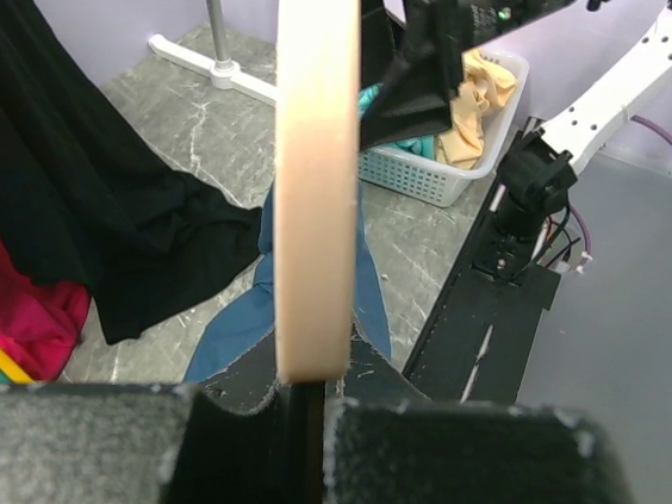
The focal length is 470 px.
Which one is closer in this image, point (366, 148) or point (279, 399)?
point (279, 399)

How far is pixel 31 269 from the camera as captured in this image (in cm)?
45.5

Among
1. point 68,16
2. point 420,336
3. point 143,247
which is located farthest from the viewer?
point 68,16

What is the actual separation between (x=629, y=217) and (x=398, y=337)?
16.83 inches

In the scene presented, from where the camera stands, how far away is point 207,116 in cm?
81.0

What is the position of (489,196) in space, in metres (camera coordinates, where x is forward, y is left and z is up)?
(0.709, -0.234, 0.086)

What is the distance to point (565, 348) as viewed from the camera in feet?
1.820

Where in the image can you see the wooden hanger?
(316, 167)

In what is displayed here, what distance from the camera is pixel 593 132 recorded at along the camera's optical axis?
0.520m

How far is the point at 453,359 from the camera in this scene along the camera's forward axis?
54.2cm

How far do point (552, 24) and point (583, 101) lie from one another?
0.889ft

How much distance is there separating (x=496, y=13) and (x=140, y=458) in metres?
0.360

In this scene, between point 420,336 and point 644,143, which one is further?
point 644,143

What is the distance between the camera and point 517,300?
0.594 m

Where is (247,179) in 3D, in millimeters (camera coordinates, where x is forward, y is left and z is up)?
(716, 136, 111)

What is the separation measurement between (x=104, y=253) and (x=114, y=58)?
56.8 centimetres

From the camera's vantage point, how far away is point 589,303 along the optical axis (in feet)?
1.958

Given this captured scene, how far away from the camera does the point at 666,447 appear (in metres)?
0.487
